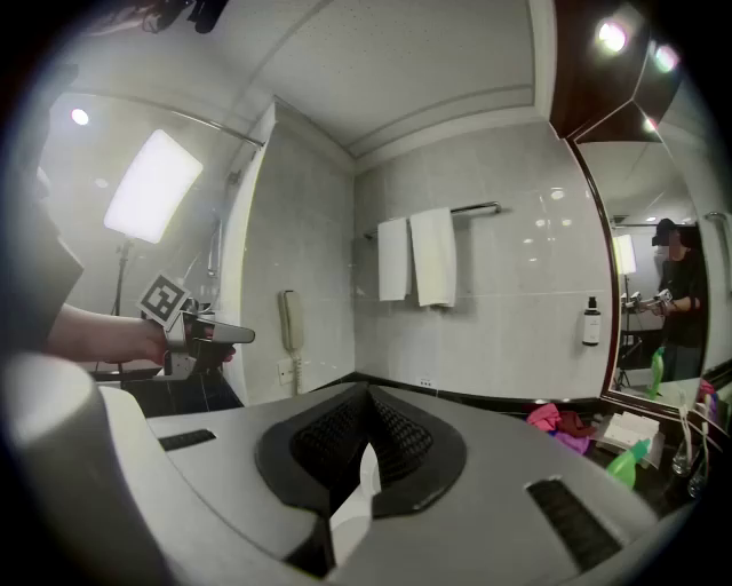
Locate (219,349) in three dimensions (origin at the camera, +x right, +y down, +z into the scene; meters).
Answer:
(-0.249, 0.090, 0.227)

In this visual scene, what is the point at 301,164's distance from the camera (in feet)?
2.152

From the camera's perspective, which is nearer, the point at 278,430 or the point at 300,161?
the point at 278,430

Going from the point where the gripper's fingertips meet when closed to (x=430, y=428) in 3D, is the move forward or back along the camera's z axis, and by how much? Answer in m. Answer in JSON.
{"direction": "back", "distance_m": 0.049}

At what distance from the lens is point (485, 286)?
584mm

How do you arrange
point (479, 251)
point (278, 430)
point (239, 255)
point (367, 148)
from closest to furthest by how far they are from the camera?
1. point (278, 430)
2. point (239, 255)
3. point (479, 251)
4. point (367, 148)

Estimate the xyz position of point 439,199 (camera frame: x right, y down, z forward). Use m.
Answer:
(0.321, -0.432, 0.686)

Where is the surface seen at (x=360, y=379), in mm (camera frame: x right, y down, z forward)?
(-41, 462, 895)

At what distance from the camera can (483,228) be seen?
588 mm

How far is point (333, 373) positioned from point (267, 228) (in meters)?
0.701

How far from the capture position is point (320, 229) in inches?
30.07

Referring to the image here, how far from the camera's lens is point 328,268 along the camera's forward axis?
31.50 inches

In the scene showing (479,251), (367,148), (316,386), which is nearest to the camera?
(479,251)

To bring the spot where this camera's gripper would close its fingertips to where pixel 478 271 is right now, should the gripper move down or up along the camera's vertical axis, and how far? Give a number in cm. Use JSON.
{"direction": "up", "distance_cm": 14.5}

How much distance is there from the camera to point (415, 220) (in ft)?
2.189

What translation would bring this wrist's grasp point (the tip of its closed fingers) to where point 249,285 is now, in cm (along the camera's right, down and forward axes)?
(-38.4, -8.6, 39.7)

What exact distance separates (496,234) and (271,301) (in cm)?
88.2

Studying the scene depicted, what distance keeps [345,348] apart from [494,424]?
87.3 cm

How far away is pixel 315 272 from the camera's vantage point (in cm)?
73.5

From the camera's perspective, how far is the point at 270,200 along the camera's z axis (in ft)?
1.813

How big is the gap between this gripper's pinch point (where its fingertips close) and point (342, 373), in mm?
827

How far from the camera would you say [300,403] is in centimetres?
7.7

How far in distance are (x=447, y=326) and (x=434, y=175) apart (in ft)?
2.303

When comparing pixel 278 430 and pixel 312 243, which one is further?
pixel 312 243

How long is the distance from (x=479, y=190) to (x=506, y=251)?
0.929 feet

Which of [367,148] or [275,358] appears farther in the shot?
[367,148]

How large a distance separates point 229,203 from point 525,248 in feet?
4.636
